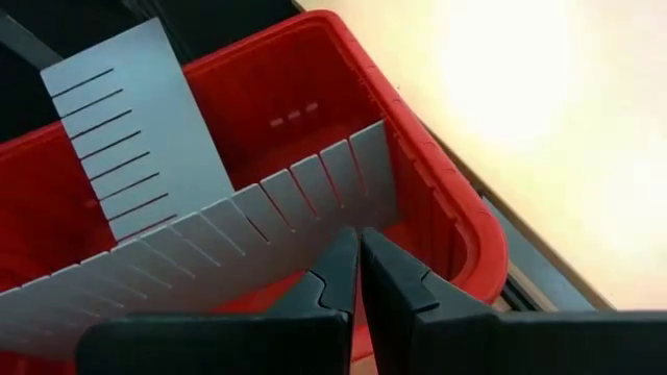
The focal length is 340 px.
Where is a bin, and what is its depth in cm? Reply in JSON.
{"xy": [293, 89], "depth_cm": 54.3}
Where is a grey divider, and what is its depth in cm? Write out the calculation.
Pixel: (117, 86)
Edges: (80, 157), (196, 105)
Span in pixels = √((196 − 80)² + (157 − 105)²) = 127 px
Real span ≈ 17.5 cm
Distance = focal length × real span ÷ span in pixels = 340 × 17.5 ÷ 127 = 46.9 cm
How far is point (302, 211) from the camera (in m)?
0.38
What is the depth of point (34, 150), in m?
0.48
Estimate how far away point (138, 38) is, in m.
0.47
